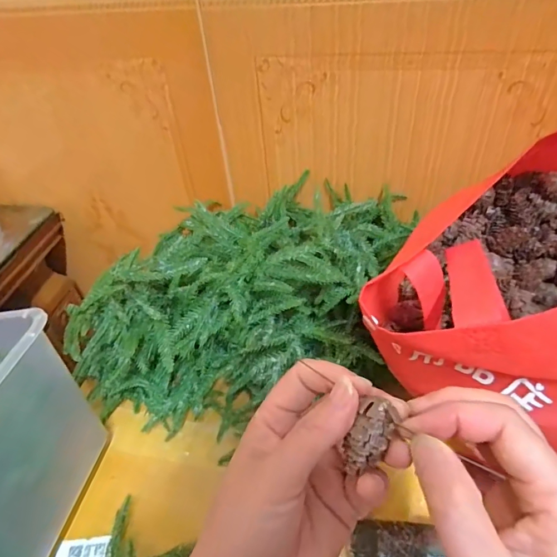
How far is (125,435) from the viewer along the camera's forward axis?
429 millimetres

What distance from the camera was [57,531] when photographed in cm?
34.0

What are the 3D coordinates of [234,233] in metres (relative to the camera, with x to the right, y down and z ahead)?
(-0.052, -0.053, 0.494)

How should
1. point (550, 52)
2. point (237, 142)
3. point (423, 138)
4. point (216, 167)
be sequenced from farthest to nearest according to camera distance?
point (216, 167) → point (237, 142) → point (423, 138) → point (550, 52)

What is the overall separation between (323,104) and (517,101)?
0.207m

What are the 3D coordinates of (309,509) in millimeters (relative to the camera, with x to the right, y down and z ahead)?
(15, 112, 205)

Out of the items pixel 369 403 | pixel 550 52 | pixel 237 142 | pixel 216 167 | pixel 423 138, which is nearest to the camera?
pixel 369 403

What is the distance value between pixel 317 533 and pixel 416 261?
162 millimetres

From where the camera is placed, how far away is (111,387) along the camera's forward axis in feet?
1.377

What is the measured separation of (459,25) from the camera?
0.411m

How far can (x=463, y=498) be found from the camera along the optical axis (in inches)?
6.02

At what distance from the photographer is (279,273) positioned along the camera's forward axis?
0.412 meters

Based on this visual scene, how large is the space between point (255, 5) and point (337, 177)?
0.710 feet

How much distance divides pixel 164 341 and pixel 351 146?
0.328 meters

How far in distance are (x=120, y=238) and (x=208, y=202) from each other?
0.216 metres

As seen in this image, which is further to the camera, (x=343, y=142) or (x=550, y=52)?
(x=343, y=142)

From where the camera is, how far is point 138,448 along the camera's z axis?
41.5cm

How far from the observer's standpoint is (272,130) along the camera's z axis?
52.9 centimetres

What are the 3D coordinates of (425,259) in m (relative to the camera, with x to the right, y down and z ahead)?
(0.093, -0.012, 0.268)

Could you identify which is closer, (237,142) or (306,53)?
(306,53)

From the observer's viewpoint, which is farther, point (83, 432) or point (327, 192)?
point (327, 192)

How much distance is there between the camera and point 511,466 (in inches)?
6.40

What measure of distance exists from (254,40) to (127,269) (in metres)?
0.287
